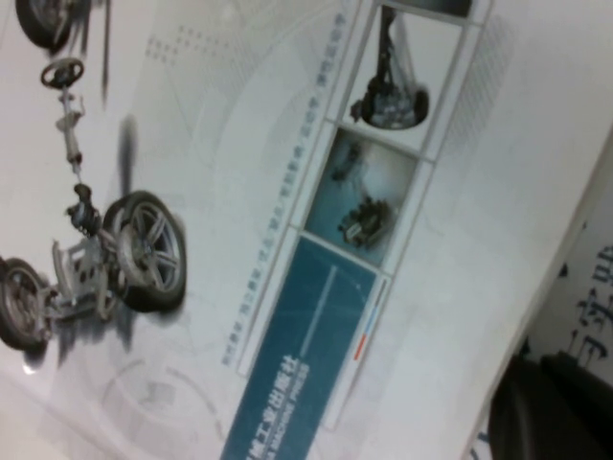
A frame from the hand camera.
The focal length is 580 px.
- How do the spot at (261, 375) and the spot at (515, 375) compare, which is closer to the camera?
= spot at (515, 375)
- I need the actual distance from the spot at (226, 393) to the cover located at (240, 192), not the on-screen one. Report lengths in mm.
= 49
- Distance of the spot at (261, 375) relative to the spot at (222, 260)? Report lengths in mm.
= 29
- how far apart the spot at (203, 148) and the spot at (185, 172)
Report lengths in mm.
= 8
- how far between the spot at (206, 308) and the spot at (515, 375)
Report lengths in mm.
= 72
- depth from camera for the cover located at (240, 192)
Report lengths in mm.
= 134
